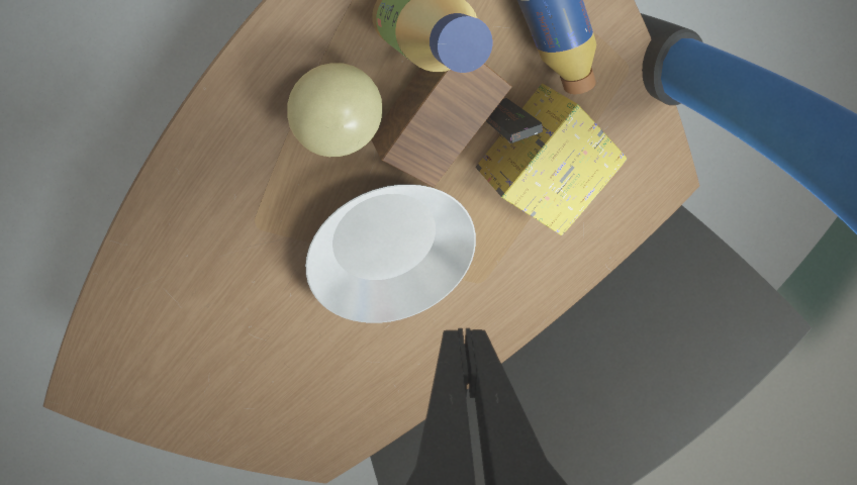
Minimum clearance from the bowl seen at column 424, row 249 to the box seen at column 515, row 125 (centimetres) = 6.6 centimetres
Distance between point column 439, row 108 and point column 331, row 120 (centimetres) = 8.3 centimetres
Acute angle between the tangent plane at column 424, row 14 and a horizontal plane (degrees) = 65°
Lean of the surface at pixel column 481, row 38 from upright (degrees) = 90°
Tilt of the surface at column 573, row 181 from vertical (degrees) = 90°
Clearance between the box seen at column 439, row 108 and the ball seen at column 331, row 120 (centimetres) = 1.5 centimetres
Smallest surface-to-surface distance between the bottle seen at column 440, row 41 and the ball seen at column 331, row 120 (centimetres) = 2.6 centimetres
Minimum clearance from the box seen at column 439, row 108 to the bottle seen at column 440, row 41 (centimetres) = 1.2 centimetres
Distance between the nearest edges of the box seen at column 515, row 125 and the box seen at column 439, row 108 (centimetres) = 1.3 centimetres
